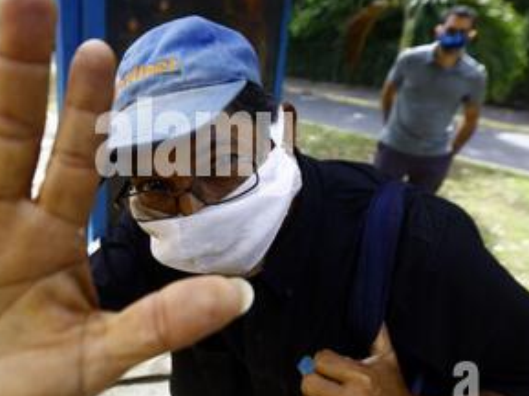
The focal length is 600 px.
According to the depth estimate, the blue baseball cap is 587 mm from the camera.
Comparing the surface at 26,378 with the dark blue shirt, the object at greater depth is the dark blue shirt.
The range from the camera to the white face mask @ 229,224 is 593 mm.
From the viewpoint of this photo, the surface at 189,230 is 596 mm away.
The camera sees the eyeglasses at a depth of 594 mm.
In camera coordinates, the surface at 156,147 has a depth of 578 mm.
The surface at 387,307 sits 541 mm from the camera.
